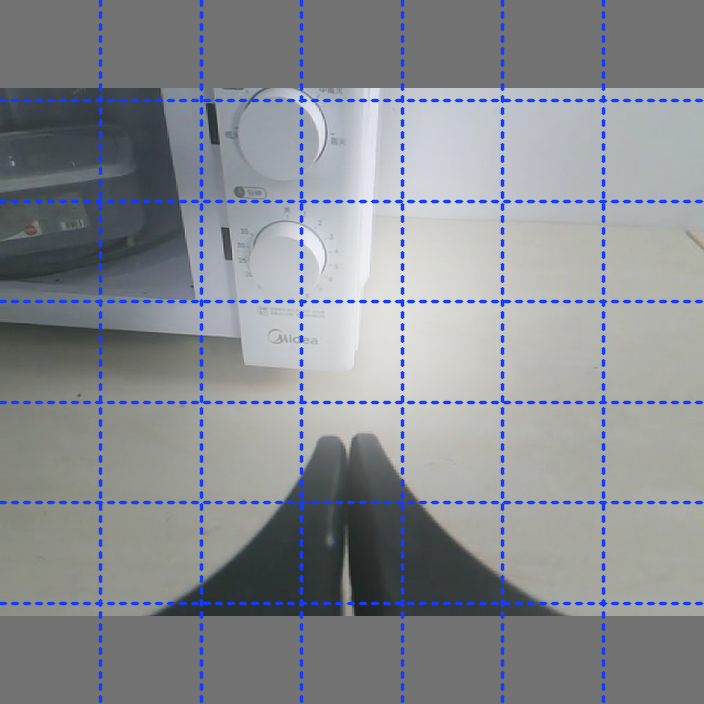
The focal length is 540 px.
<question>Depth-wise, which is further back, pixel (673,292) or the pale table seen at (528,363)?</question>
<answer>pixel (673,292)</answer>
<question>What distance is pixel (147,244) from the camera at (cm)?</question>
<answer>47.6 cm</answer>
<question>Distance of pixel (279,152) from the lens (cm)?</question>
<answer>29.2 cm</answer>
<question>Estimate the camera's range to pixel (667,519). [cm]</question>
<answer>32.4 cm</answer>
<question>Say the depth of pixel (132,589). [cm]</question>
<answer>28.1 cm</answer>
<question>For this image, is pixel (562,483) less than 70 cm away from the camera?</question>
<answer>yes</answer>
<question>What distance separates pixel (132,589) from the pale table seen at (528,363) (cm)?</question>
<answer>32.5 cm</answer>
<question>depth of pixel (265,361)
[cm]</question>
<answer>39.3 cm</answer>
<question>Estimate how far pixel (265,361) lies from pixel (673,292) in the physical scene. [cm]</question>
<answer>42.2 cm</answer>
